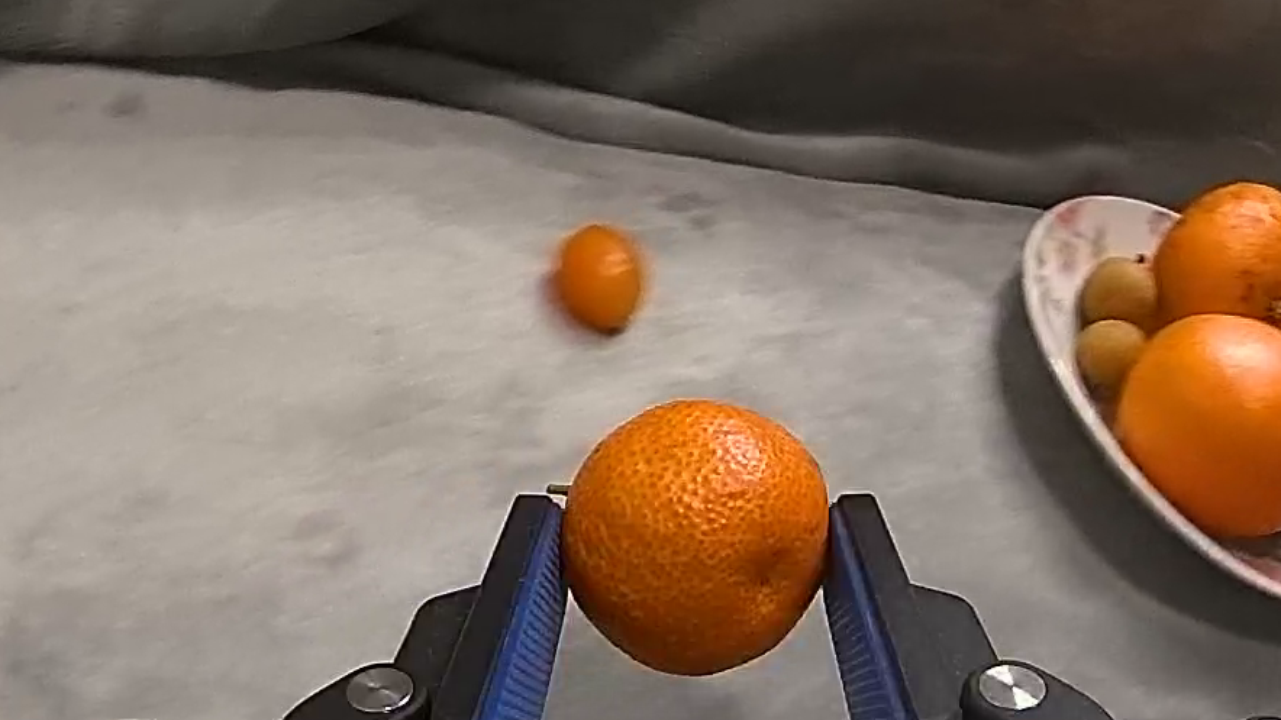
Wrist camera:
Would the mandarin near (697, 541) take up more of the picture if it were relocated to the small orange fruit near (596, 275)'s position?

No.

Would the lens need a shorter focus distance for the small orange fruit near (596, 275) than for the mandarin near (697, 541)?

No.

